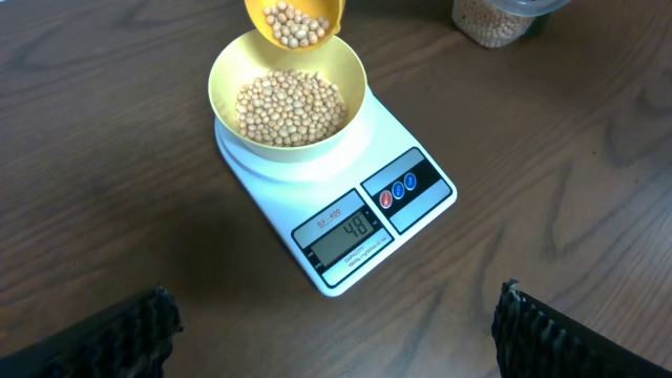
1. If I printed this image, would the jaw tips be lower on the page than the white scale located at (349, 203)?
yes
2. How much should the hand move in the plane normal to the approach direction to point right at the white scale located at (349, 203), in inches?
0.3 right, then 2.5 down
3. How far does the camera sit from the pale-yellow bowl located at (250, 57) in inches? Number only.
11.1
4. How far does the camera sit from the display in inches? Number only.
11.0
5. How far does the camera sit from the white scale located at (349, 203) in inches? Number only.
11.3
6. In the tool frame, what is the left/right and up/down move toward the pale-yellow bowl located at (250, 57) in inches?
2.9 left, then 1.8 up
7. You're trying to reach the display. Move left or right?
right
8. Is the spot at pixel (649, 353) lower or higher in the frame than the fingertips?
lower
